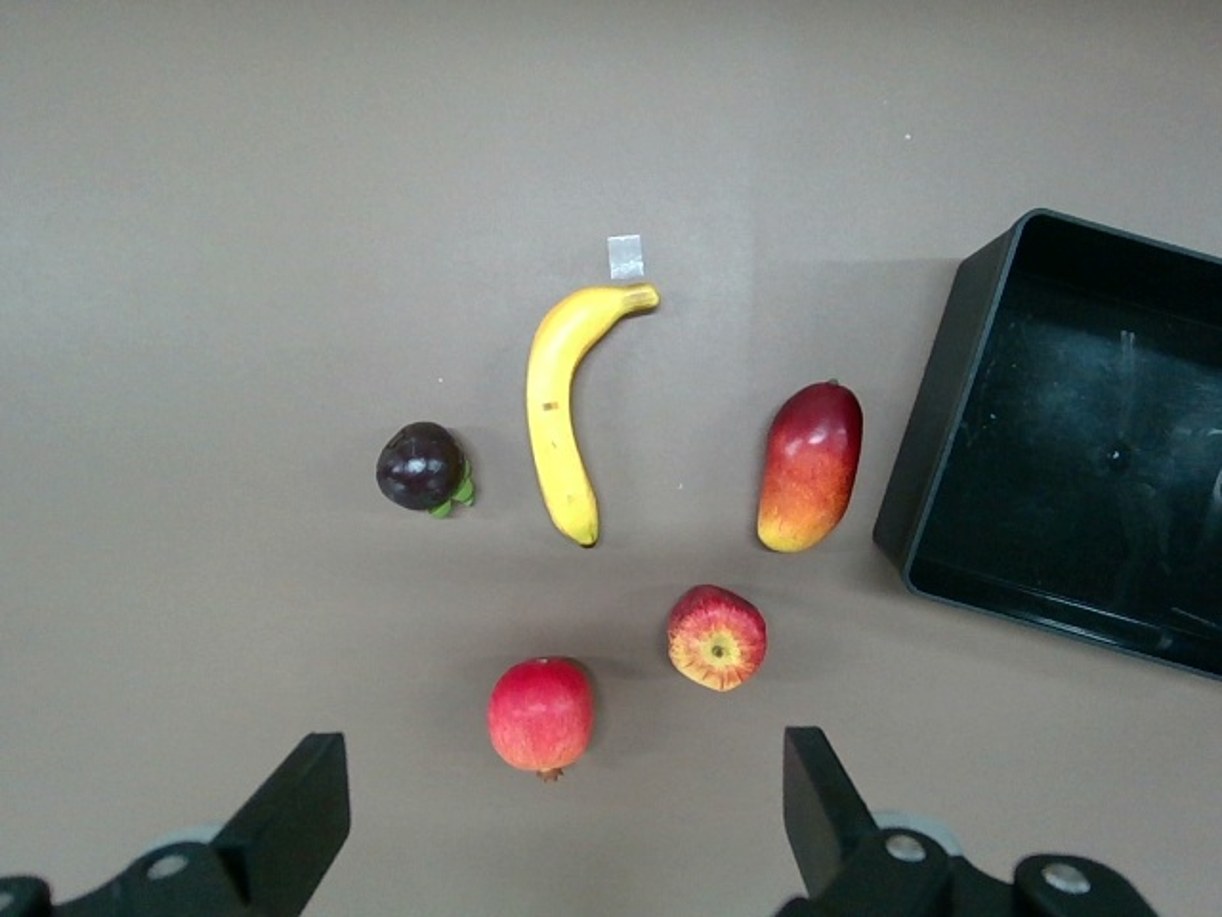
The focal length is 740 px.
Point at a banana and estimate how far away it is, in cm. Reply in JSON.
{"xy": [564, 405], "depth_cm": 51.0}
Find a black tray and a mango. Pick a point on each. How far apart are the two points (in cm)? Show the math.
Black tray: at (1070, 421), depth: about 53.0 cm
Mango: at (808, 467), depth: about 48.8 cm
Difference across the image: about 20.4 cm
Depth difference = 53.0 - 48.8 = 4.2 cm
Straight-line distance = sqrt(difference across the image^2 + depth difference^2) = sqrt(20.4^2 + 4.2^2) = 20.8 cm
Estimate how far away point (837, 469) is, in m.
0.487
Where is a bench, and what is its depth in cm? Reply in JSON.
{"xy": [231, 228], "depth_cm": 53.8}
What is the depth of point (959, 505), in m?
0.540
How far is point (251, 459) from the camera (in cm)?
55.8
